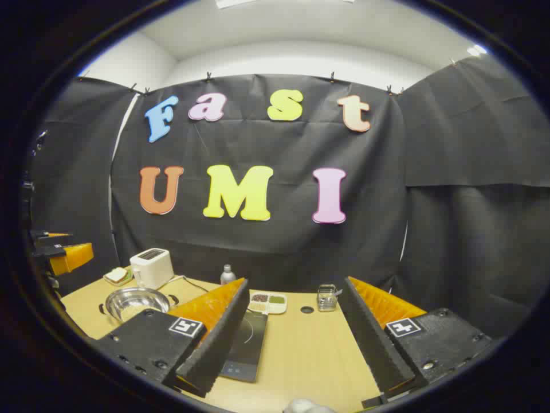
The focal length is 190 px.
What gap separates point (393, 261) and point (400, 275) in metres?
0.098

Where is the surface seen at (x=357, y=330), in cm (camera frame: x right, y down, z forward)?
(5.1, 9.3, 8.5)

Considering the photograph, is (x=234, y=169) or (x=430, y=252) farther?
(x=234, y=169)

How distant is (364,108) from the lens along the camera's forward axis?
834mm

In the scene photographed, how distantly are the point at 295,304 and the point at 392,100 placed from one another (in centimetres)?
138.5

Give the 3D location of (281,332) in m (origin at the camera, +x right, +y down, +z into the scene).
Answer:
(0.006, 0.481, 0.484)

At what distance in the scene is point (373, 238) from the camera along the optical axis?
0.830 metres

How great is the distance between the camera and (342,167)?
85.3cm

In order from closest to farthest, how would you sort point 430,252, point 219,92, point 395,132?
point 430,252, point 395,132, point 219,92

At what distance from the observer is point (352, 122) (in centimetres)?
85.2

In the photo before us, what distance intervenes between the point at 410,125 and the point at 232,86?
43.46 inches

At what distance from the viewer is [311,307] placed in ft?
2.123

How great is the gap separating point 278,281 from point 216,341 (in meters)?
0.917

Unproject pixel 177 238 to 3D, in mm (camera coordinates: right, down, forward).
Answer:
(-567, 200, 942)

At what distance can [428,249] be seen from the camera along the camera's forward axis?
582 millimetres

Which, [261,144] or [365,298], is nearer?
[365,298]

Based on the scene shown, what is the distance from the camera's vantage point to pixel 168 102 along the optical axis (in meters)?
0.947

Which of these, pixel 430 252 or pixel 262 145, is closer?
pixel 430 252

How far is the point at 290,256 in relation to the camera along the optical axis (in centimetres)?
89.2

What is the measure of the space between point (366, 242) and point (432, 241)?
34.6 cm

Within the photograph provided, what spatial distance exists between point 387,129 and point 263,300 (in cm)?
116.8

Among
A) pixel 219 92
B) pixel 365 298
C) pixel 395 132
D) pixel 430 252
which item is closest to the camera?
pixel 365 298

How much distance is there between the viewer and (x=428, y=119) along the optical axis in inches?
21.92
